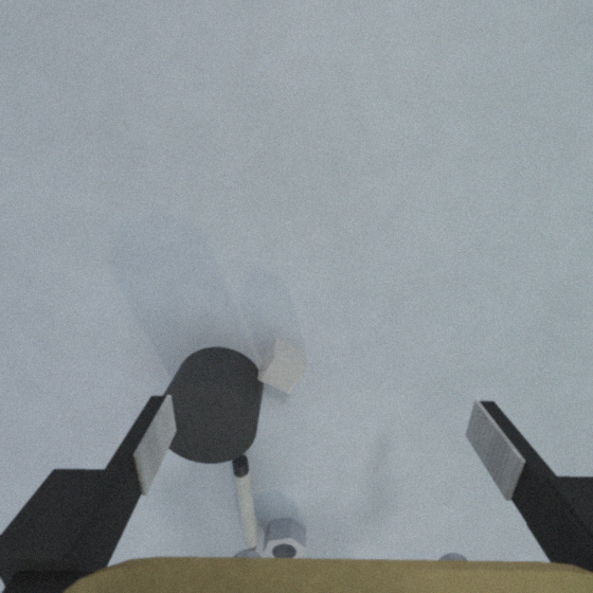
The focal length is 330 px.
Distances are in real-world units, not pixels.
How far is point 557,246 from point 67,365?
25.9cm

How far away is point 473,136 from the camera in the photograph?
0.137 m

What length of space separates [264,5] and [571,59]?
0.397ft

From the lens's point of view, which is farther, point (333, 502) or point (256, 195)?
point (333, 502)

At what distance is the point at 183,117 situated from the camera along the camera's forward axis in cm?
13.5

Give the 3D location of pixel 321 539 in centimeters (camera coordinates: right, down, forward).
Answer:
(1.8, 17.3, 23.2)

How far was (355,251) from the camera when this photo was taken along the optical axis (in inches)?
6.13

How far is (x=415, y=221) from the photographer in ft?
0.494

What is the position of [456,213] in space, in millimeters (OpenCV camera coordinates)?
(74, -38, 149)

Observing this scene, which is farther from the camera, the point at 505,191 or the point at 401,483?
the point at 401,483

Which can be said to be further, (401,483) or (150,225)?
(401,483)

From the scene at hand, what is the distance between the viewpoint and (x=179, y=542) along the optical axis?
0.765ft

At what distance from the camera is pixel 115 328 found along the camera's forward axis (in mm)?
171

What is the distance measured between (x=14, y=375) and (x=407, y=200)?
0.747 feet

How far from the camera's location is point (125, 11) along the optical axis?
0.401 feet

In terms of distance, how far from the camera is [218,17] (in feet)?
0.403

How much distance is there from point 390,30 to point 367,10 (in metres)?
0.011
